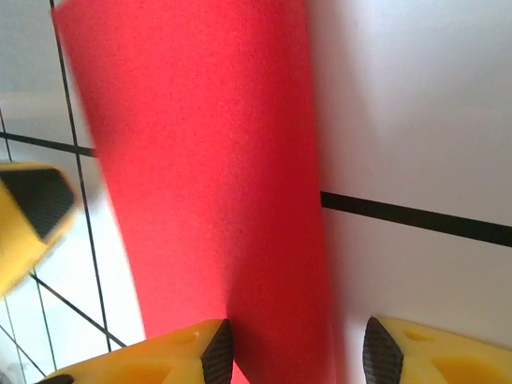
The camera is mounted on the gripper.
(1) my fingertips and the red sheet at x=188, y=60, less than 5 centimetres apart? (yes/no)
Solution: No.
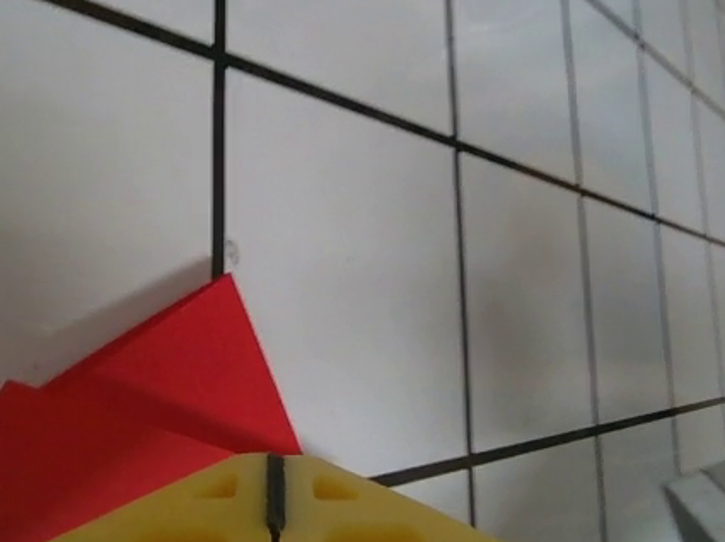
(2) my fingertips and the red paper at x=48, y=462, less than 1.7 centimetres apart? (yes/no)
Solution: No.
